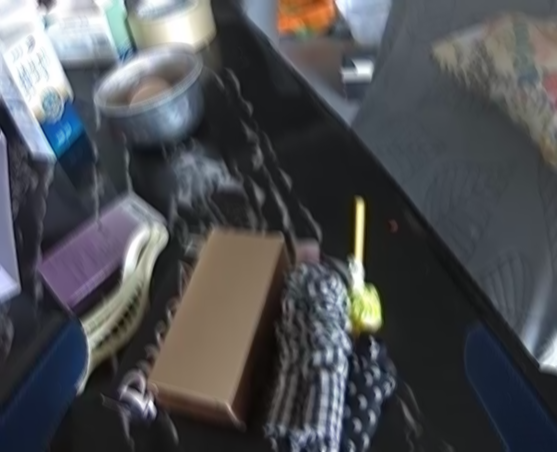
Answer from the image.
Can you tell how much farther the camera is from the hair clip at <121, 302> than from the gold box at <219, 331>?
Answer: Approximately 4 centimetres.
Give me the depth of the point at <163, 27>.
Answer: Maybe 47 centimetres.
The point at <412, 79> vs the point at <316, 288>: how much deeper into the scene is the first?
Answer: By about 27 centimetres.
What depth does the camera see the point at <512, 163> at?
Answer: Somewhere near 38 centimetres.
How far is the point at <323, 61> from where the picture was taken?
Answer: It's roughly 179 centimetres from the lens.
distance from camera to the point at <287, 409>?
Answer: About 19 centimetres from the camera.
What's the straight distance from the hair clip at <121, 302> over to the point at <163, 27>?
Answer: Looks like 34 centimetres.
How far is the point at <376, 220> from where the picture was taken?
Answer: It's 30 centimetres away.
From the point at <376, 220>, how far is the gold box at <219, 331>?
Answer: Close to 14 centimetres.
